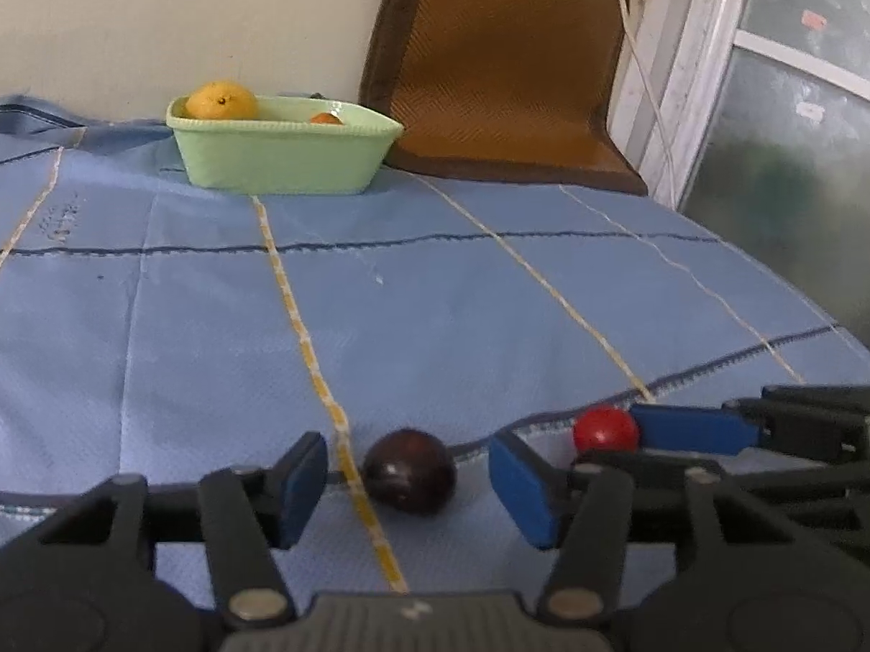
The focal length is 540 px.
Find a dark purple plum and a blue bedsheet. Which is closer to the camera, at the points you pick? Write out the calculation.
Dark purple plum: at (408, 471), depth ≈ 14.9 cm
Blue bedsheet: at (116, 293), depth ≈ 22.1 cm
Compare the depths: 14.9 < 22.1
Closer to the camera: dark purple plum
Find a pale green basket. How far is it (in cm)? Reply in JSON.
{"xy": [281, 153], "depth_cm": 33.8}
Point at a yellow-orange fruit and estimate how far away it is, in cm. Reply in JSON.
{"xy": [221, 100], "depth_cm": 39.3}
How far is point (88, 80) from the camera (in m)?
0.400
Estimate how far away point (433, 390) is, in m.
0.212
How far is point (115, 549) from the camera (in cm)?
6.5
